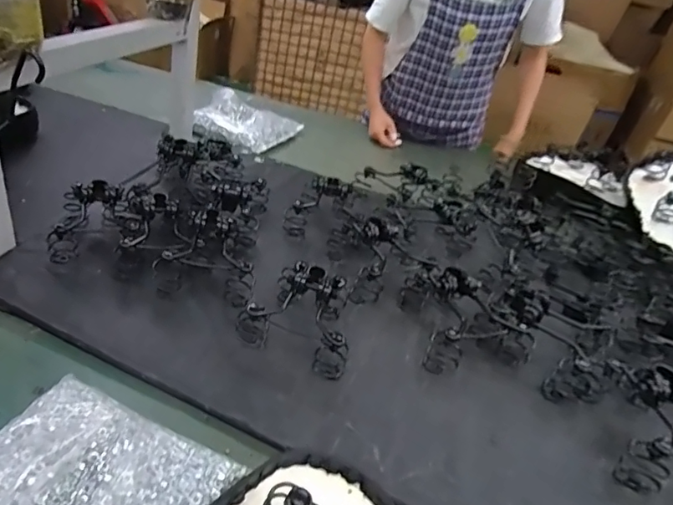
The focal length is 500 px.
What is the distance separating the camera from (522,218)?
0.93 metres

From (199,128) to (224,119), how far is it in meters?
0.07

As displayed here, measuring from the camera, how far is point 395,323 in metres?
0.78

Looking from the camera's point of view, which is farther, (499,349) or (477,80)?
(477,80)

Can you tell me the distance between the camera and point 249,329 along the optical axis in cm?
66.5

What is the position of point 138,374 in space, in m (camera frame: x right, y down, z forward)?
(-0.249, 0.153, 0.583)

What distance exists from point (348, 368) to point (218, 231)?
0.28 meters

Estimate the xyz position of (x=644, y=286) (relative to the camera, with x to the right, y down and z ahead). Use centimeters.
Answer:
(53.0, 6.2, 99.7)

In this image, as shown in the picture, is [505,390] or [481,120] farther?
[481,120]

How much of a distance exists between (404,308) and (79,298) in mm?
491

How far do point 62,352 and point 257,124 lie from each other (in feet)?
2.58

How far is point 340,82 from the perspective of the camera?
228.9 centimetres

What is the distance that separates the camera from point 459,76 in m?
1.32

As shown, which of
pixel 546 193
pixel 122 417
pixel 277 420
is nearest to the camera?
pixel 122 417

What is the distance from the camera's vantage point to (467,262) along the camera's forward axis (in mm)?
964

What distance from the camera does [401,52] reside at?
4.485 feet

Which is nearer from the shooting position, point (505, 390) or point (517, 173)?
point (505, 390)

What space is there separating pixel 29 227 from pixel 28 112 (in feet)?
0.95

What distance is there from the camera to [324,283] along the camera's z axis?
2.259ft

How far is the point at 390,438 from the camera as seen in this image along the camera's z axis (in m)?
0.61

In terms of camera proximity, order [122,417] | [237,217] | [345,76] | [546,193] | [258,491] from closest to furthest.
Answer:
[258,491] < [122,417] < [237,217] < [546,193] < [345,76]

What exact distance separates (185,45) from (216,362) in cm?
68.9

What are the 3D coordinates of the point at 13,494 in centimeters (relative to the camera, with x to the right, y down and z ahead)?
(-30.4, 22.9, 41.7)
